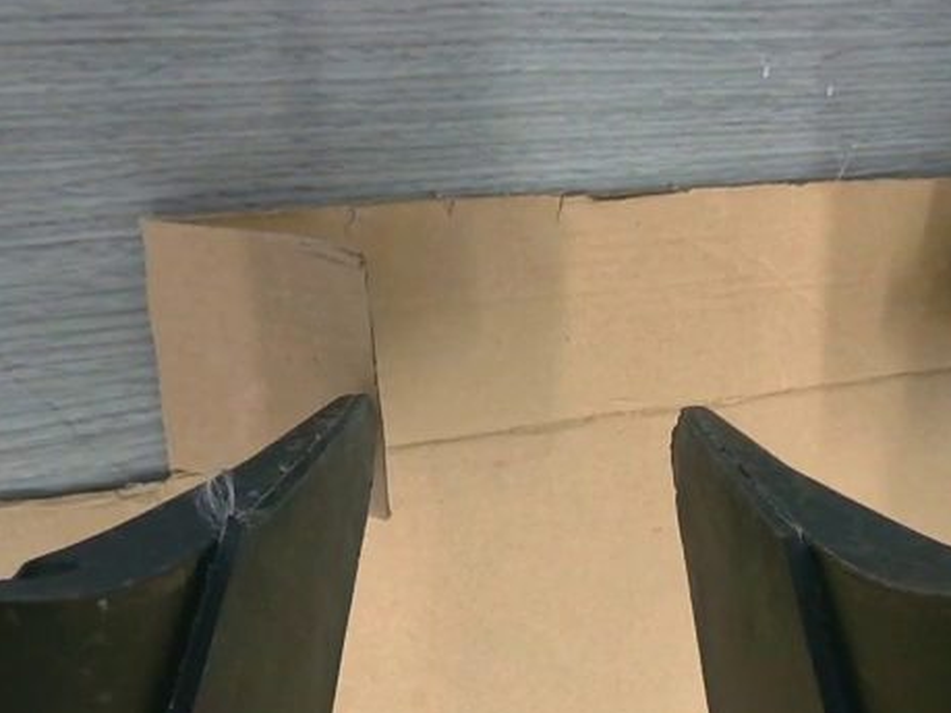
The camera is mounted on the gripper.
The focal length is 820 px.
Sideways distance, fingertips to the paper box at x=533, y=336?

right by 0.4 centimeters

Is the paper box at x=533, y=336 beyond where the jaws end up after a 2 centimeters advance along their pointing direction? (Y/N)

Y

